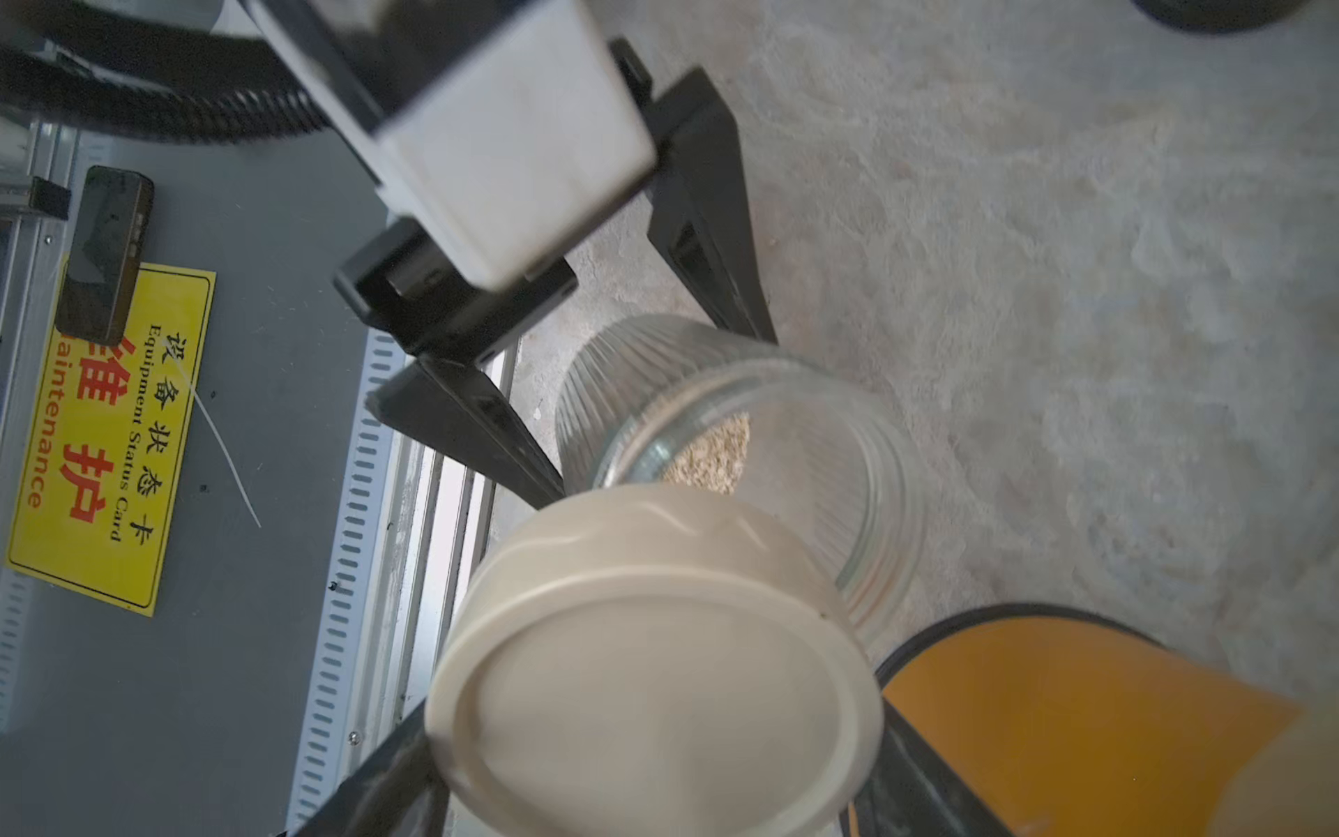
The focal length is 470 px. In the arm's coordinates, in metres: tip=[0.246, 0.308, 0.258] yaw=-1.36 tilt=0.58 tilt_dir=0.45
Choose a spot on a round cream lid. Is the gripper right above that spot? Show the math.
Round cream lid: pixel (653, 695)
Where the gripper would land: (655, 707)
Offset right in the picture ≈ 0.001 m
Offset up in the picture ≈ 0.007 m
Picture right, in the arm's axes = (cos(yaw), sin(yaw)) = (cos(-1.36), sin(-1.36)) = (0.209, -0.978)
Picture up, in the arm's axes = (-sin(yaw), cos(yaw)) = (0.978, 0.209)
Move = offset right × picture right + offset up × picture up = 0.001 × (0.209, -0.978) + 0.007 × (0.978, 0.209) = (0.007, 0.000) m
Goal = tip + move = (0.246, 0.308) + (0.007, 0.000) = (0.253, 0.308) m
Length of the move = √(0.007² + 0.000²) = 0.007 m
Lined up (within 0.02 m)? 0.007 < 0.02, so yes
